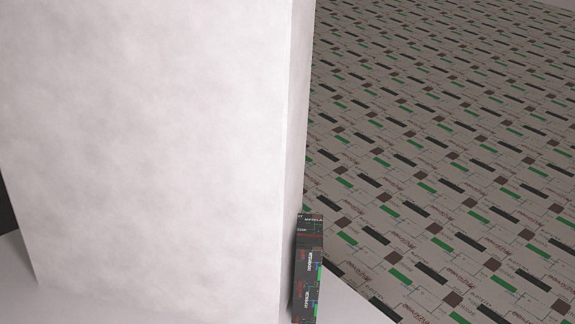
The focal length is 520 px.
3D dist the spot at x=187, y=113 to the box @ x=307, y=268:
32.2 cm.
distance from camera to the box @ x=307, y=268:
83.0 cm.
lens-to-spot at x=40, y=251 distance:
90.0 cm.
distance camera to the spot at x=294, y=46:
62.4 cm.
the spot at x=187, y=113 depth:
67.4 cm.
the spot at x=143, y=248 depth:
83.6 cm.
